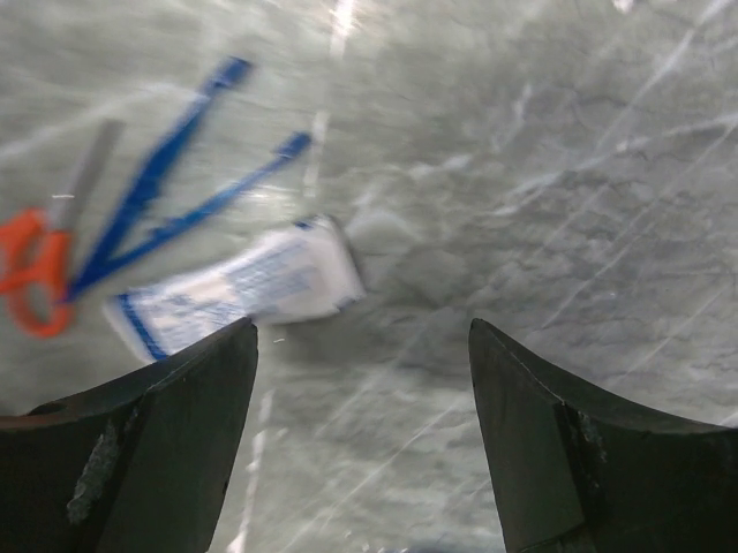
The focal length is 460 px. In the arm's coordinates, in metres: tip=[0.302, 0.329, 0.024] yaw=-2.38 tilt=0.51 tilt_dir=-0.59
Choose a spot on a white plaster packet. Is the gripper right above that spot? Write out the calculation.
White plaster packet: pixel (298, 275)
Going straight down, the gripper lands at: (364, 320)
Gap right in the image ≈ -0.022 m
Gap up in the image ≈ 0.016 m
Image right, in the arm's axes = (cos(yaw), sin(yaw)) = (cos(-2.38), sin(-2.38)) = (-0.724, -0.690)
Image up, in the arm's axes = (-sin(yaw), cos(yaw)) = (0.690, -0.724)
Move = gap right × image right + gap up × image up = -0.022 × (-0.724, -0.690) + 0.016 × (0.690, -0.724) = (0.027, 0.004) m
Target = tip + move = (0.302, 0.329) + (0.027, 0.004) = (0.329, 0.333) m
Distance to move = √(0.027² + 0.004²) = 0.027 m
Lined up (within 0.02 m)? 0.027 ≥ 0.02, so no
